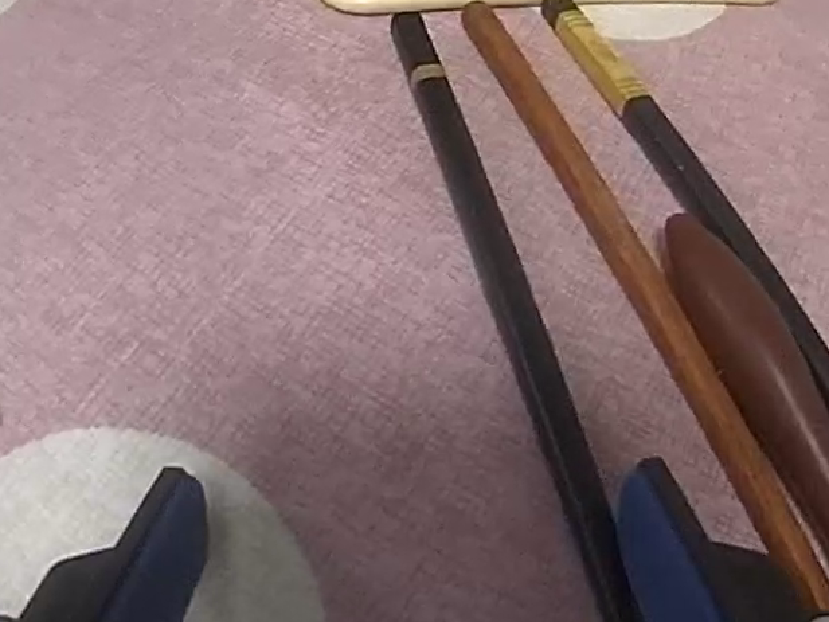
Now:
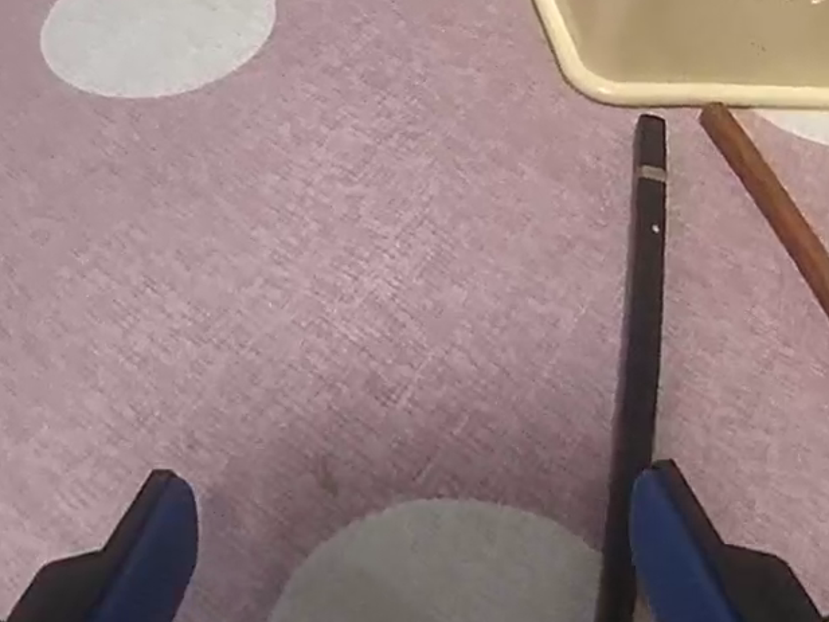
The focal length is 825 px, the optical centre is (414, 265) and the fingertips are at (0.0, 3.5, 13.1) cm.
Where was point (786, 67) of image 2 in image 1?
out of view
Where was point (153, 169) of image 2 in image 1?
out of view
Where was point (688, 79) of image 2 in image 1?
out of view
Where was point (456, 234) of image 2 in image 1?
[160, 158]
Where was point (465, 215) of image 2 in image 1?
[174, 138]
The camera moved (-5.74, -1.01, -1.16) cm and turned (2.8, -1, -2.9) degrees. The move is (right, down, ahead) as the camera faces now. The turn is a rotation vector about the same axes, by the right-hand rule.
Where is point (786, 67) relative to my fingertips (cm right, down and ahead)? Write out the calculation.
In image 1: out of view, so can't triangulate
Depth ≈ 20.5 cm
Right of the camera ≈ 10.2 cm
Down from the camera ≈ -5.4 cm
From the fingertips = (right, down, depth) - fingertips = (10.2, -5.4, 20.5) - (0.0, 3.5, 13.1) = (10.2, -8.9, 7.4) cm
Would the fingertips close on that exact spot? no
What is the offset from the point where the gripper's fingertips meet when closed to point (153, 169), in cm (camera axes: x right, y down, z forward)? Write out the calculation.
In image 1: out of view, so can't triangulate
Depth ≈ 18.3 cm
Right of the camera ≈ -6.0 cm
Down from the camera ≈ -2.2 cm
From the fingertips = (right, down, depth) - fingertips = (-6.0, -2.2, 18.3) - (0.0, 3.5, 13.1) = (-6.0, -5.7, 5.2) cm
Would the fingertips close on that exact spot? no
